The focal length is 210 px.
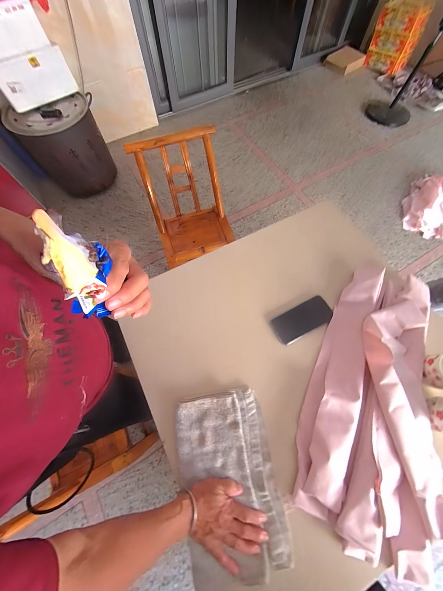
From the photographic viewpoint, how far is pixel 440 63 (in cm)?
166.0

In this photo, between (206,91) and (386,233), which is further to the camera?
(206,91)

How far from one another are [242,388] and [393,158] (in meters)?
2.127

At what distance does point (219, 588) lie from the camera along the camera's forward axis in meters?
0.375

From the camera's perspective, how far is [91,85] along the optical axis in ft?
4.583

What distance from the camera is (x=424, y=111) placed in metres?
1.747

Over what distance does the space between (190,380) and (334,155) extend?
1.969 meters

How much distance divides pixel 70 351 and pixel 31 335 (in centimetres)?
5.4

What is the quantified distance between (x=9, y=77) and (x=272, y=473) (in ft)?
6.378

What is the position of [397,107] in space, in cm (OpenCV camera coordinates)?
(143.7, -153.1, 173.9)

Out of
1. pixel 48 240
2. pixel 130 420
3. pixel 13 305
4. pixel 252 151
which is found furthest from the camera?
pixel 252 151

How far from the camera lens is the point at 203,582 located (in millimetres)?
384

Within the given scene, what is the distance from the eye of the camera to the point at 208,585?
1.251ft

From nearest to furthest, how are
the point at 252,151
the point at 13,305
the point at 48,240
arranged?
the point at 48,240, the point at 13,305, the point at 252,151

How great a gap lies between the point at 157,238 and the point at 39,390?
1.342 meters

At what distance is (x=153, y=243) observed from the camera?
4.780ft

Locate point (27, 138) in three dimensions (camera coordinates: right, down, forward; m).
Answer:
(-1.085, -0.878, 1.192)

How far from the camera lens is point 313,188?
5.223ft

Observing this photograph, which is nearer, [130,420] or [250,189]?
[130,420]

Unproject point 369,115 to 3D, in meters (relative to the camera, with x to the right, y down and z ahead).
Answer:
(1.235, -1.499, 1.776)

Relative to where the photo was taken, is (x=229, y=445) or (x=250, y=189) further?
(x=250, y=189)

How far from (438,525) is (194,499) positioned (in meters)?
0.467

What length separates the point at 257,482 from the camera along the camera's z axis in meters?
0.446
